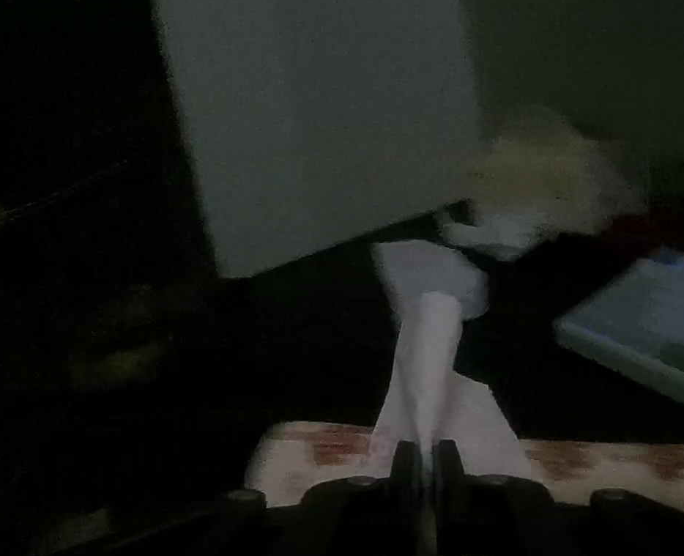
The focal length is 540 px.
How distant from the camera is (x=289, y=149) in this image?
4.026ft

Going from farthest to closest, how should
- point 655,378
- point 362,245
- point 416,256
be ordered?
1. point 362,245
2. point 416,256
3. point 655,378

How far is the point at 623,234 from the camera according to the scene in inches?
17.41

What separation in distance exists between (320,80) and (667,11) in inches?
29.58

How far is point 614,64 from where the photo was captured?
0.534 m

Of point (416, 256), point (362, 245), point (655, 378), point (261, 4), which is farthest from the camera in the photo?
point (261, 4)

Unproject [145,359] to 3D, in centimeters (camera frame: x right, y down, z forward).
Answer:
(-15.3, 5.9, 40.2)

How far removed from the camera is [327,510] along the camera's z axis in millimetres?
81

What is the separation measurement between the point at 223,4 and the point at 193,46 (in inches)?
4.72

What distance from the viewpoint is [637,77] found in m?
0.513

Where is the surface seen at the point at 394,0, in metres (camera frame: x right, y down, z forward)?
(0.071, -0.455, 0.815)

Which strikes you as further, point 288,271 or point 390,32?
point 390,32

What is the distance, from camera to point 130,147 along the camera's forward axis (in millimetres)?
1241

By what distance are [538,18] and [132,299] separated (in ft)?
1.857

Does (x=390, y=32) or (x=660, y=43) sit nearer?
(x=660, y=43)

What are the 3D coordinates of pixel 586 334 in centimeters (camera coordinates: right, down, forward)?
(15.8, 3.5, 33.0)

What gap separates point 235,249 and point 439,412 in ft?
4.215

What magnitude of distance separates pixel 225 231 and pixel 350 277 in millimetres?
878

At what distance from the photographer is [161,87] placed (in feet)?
4.027

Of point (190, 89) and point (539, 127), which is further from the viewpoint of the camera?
point (190, 89)

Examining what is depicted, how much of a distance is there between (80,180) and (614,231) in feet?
3.882

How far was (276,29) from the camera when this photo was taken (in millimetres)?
1124

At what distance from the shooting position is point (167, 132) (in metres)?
1.265
